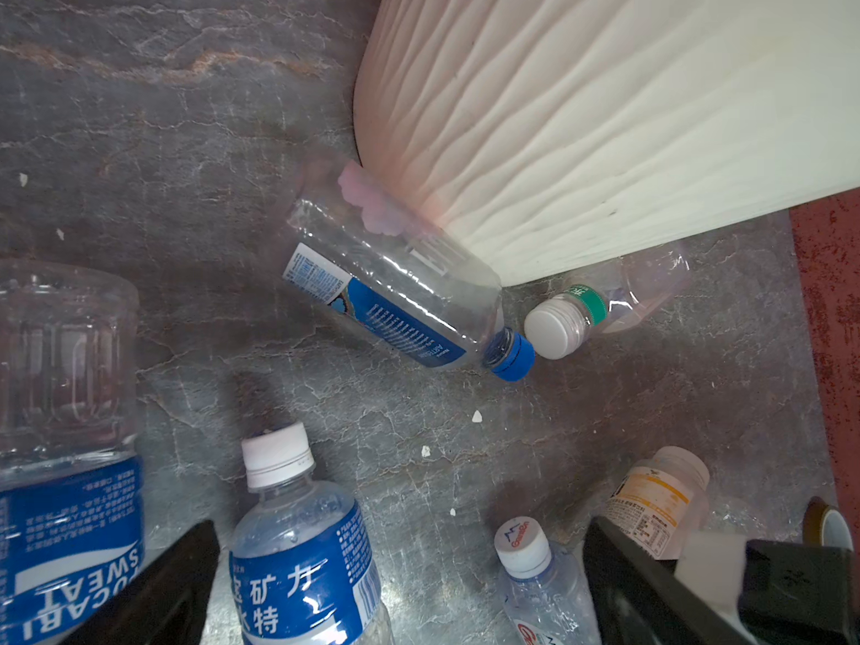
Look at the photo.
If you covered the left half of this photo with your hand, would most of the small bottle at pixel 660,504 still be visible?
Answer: Yes
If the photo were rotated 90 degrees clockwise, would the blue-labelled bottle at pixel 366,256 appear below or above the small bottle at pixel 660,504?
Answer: Above
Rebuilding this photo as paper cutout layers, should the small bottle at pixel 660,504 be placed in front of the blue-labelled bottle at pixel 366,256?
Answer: No
